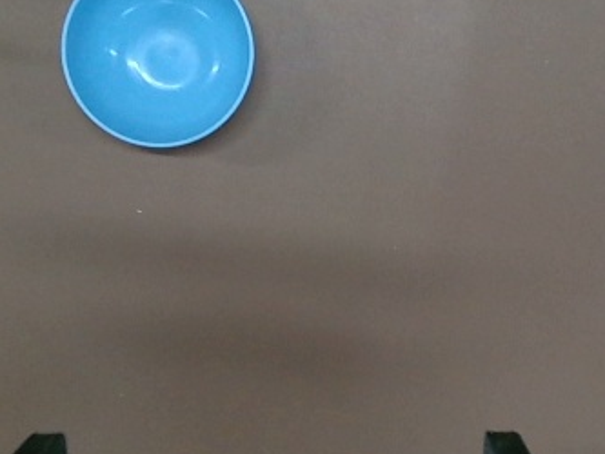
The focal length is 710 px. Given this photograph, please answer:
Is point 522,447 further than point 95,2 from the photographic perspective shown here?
No

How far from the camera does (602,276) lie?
583 millimetres

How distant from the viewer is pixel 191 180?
0.56 metres

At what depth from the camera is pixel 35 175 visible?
1.823 feet

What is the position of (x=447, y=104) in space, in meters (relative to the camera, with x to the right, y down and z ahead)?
(0.116, -0.098, 0.554)

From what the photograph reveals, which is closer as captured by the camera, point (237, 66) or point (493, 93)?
point (237, 66)

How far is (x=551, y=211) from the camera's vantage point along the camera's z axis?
57.1 cm

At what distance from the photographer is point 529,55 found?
0.55m

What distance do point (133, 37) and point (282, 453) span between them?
1.174ft

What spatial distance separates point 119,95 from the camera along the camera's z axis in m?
0.52

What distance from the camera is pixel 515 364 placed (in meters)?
0.59

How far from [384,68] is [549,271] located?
0.712ft

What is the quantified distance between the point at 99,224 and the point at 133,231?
28 millimetres

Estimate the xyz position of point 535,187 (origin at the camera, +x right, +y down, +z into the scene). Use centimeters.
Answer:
(19.0, -3.2, 56.8)

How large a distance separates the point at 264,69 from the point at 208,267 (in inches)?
6.47

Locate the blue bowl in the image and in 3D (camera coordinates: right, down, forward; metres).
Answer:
(157, 51), at (-0.110, -0.133, 0.527)

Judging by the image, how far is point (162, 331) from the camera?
0.58 meters

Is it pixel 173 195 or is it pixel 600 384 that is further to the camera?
pixel 600 384
